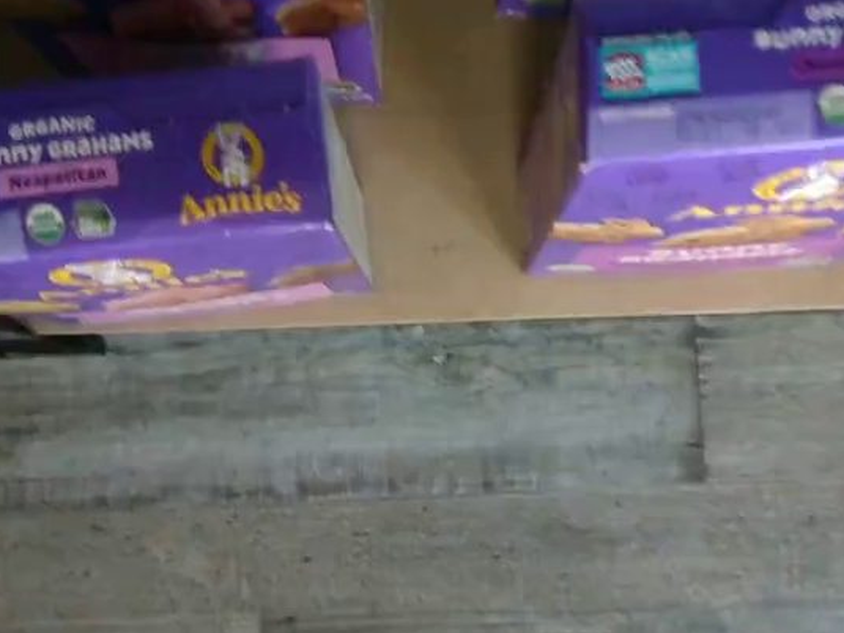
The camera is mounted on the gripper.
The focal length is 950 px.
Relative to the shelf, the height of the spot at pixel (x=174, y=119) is 20 cm.
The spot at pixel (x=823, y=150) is 20 cm above the shelf.
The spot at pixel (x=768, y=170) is 18 cm above the shelf.
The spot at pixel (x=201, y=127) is 20 cm above the shelf.
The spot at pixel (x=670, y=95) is 20 cm above the shelf.
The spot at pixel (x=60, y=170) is 20 cm above the shelf.
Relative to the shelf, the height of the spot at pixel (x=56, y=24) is 10 cm.
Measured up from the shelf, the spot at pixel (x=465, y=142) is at 0 cm.
